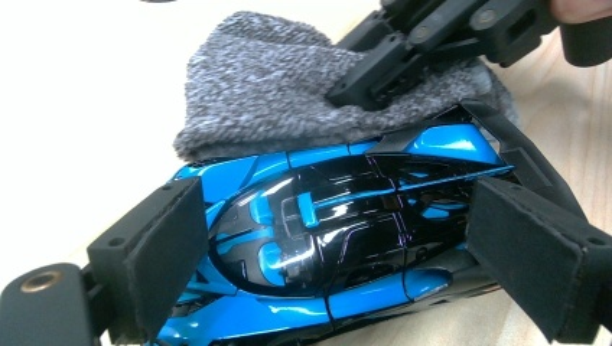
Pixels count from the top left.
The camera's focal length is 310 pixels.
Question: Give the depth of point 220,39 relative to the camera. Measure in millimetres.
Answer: 137 mm

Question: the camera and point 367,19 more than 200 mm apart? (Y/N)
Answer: N

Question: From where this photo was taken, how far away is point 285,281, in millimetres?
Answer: 90 mm

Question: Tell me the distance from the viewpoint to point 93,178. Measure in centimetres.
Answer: 13.6 cm

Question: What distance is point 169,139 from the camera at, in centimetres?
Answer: 15.1 cm

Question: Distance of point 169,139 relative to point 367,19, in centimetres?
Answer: 10.9 cm

